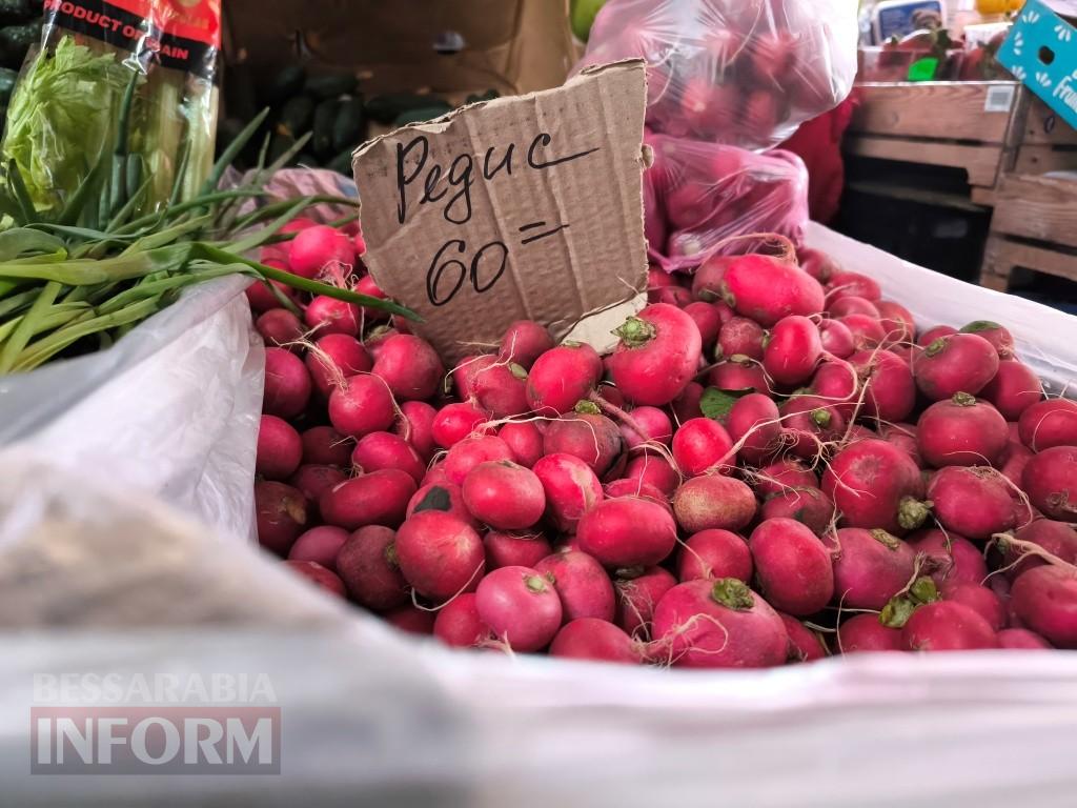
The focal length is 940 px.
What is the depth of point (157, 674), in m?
0.200
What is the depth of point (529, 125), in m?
0.371
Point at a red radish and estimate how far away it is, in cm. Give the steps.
Position in the image: (717, 627)
Opposite edges: (654, 620), (788, 634)
Size in pixels = √((788 - 654)² + (634 - 620)²) = 135 px
Real size ≈ 4.0 cm
Distance from the camera = focal length · real size / size in pixels = 940 · 4.0 / 135 = 27.9 cm
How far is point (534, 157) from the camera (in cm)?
37.8
